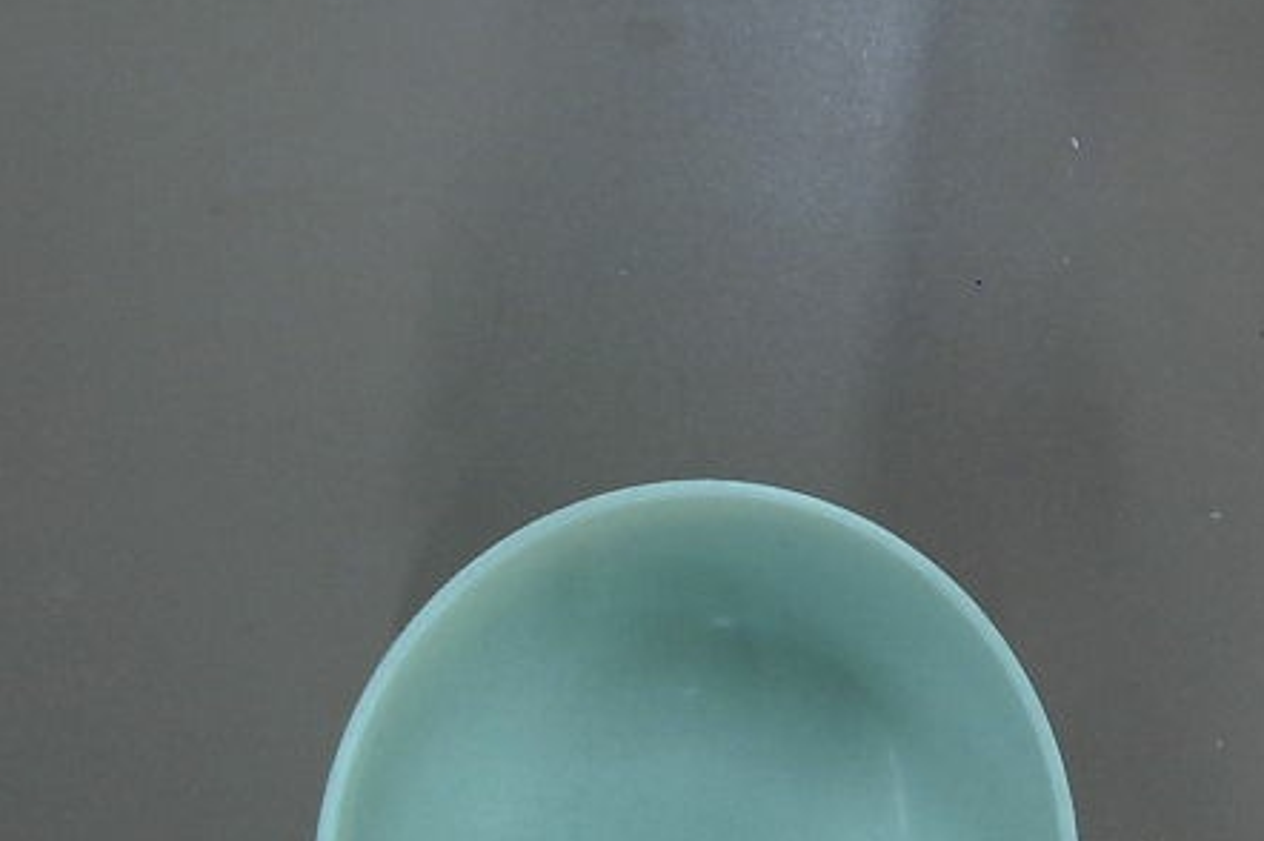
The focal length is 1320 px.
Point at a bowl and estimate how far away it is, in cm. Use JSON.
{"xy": [702, 765], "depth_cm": 28.7}
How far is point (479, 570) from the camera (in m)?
0.244
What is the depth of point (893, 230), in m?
0.322
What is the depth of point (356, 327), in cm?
31.0
